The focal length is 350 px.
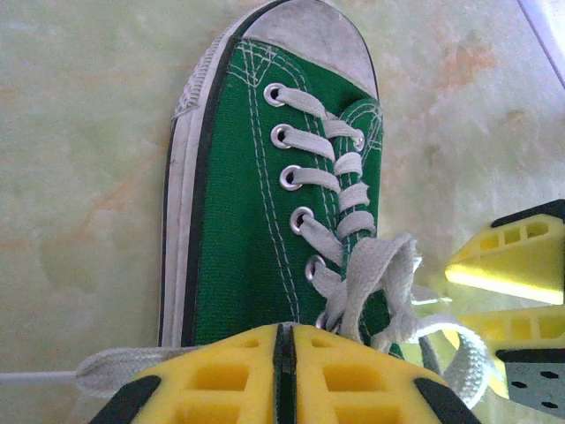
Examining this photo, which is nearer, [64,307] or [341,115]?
[64,307]

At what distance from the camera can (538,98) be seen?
42.3cm

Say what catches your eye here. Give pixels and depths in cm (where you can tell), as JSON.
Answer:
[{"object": "shoe", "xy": [238, 221], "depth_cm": 11.3}, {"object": "lace strip", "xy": [106, 371]}]

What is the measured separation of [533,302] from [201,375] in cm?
28.8

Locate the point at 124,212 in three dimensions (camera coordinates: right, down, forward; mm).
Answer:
(-55, 0, 121)

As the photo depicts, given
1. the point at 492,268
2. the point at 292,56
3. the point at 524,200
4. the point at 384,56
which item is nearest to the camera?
the point at 292,56

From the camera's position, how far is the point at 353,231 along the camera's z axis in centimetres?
11.3

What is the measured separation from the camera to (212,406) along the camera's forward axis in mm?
58

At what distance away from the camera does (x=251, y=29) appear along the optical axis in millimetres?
138

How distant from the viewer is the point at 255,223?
0.116 meters

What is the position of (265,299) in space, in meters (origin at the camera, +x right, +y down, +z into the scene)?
(-0.005, 0.027, 0.107)

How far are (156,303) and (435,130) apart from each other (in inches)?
9.10

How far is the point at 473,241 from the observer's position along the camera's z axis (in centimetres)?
20.5

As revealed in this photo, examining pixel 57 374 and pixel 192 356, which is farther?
pixel 57 374

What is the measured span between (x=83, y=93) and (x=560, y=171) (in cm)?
46.5

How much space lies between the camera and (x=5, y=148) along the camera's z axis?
10.7 centimetres

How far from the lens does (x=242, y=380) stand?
7.0cm

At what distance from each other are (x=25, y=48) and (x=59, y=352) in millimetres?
102
